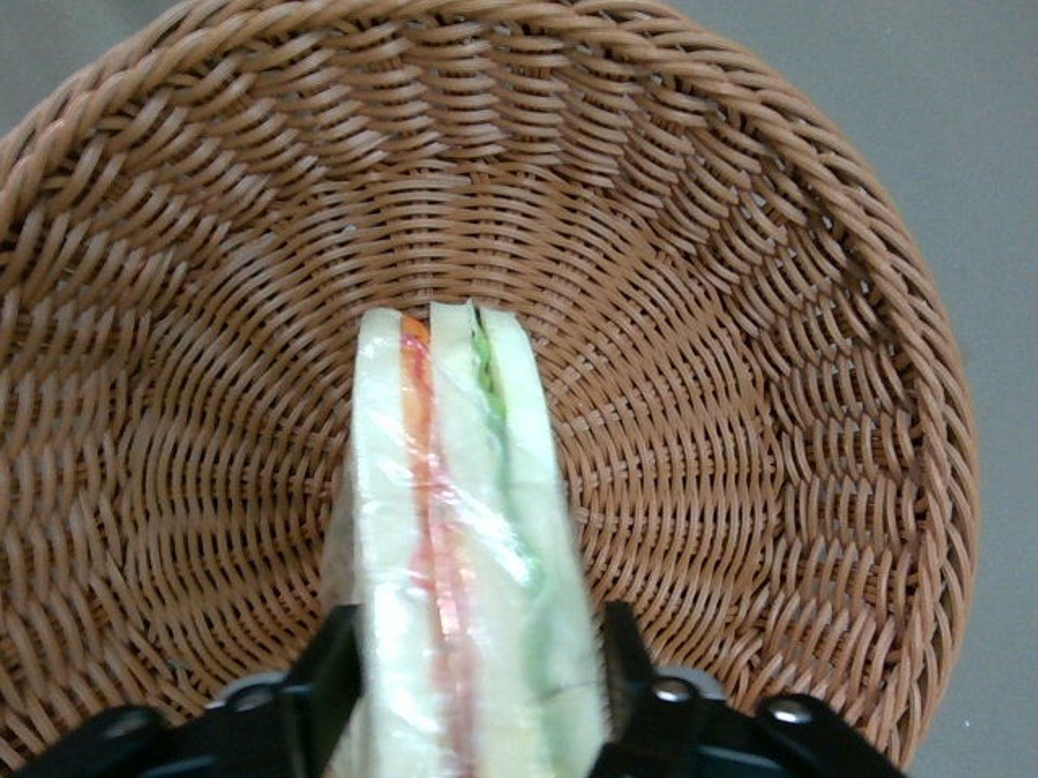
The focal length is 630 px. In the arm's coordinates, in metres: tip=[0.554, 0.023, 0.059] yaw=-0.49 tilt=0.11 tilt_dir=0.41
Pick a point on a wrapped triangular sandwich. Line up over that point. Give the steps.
Wrapped triangular sandwich: at (463, 550)
Where the gripper would land: (477, 599)
Offset right in the picture ≈ -0.003 m
Offset up in the picture ≈ 0.020 m
Picture right, in the arm's axes = (cos(yaw), sin(yaw)) = (cos(-0.49), sin(-0.49)) = (0.882, -0.471)
Picture up, in the arm's axes = (-sin(yaw), cos(yaw)) = (0.471, 0.882)
Move = offset right × picture right + offset up × picture up = -0.003 × (0.882, -0.471) + 0.020 × (0.471, 0.882) = (0.007, 0.019) m
Target = tip + move = (0.554, 0.023) + (0.007, 0.019) = (0.561, 0.042) m
Length of the move = √(0.007² + 0.019²) = 0.02025 m
Lined up before moving (within 0.02 m)? 0.02025 ≥ 0.02, so no
